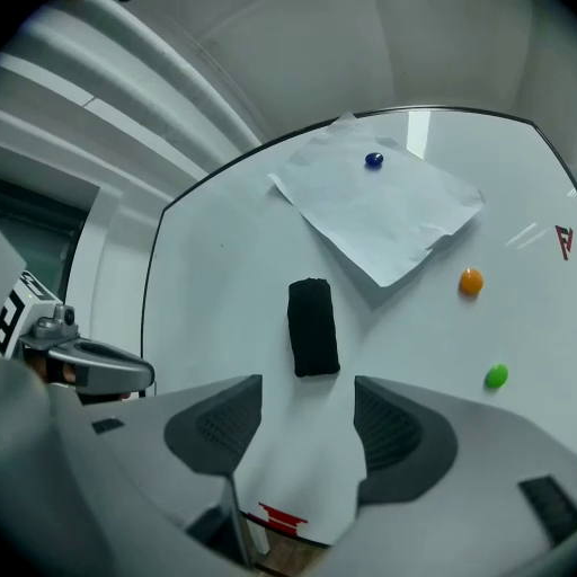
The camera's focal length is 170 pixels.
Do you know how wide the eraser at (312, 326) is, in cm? About 5.3 cm across.
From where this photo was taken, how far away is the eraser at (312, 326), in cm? Approximately 18.7 cm.
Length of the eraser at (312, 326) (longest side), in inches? Somewhere around 4.3 in.
